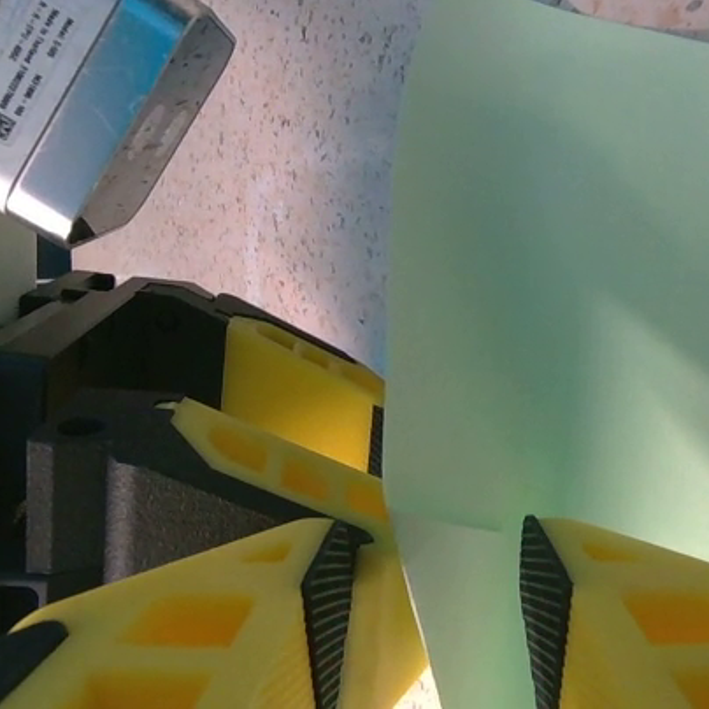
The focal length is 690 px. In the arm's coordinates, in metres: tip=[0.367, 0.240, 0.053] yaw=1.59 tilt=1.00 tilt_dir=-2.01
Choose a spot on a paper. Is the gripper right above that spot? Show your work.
Paper: at (657, 236)
Spot straight below the gripper: (642, 480)
Error right in the picture ≈ 0.003 m
Error up in the picture ≈ 0.042 m
Picture right, in the arm's axes = (cos(yaw), sin(yaw)) = (cos(1.59), sin(1.59)) = (-0.019, 1.000)
Picture up, in the arm's axes = (-sin(yaw), cos(yaw)) = (-1.000, -0.019)
Move = error right × picture right + error up × picture up = 0.003 × (-0.019, 1.000) + 0.042 × (-1.000, -0.019) = (-0.042, 0.002) m
Goal = tip + move = (0.367, 0.240) + (-0.042, 0.002) = (0.325, 0.242) m
Distance to move = √((-0.042)² + 0.002²) = 0.042 m
Lined up (within 0.02 m)? 0.042 ≥ 0.02, so no
